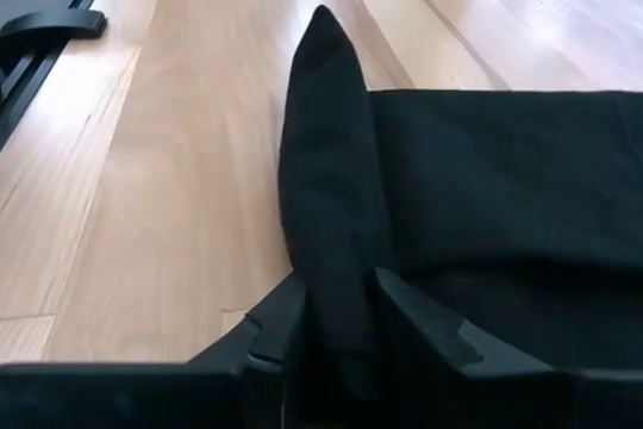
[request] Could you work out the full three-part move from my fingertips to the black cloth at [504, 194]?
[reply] Go 5.4 cm to the right, 1.8 cm up and 2.4 cm forward.
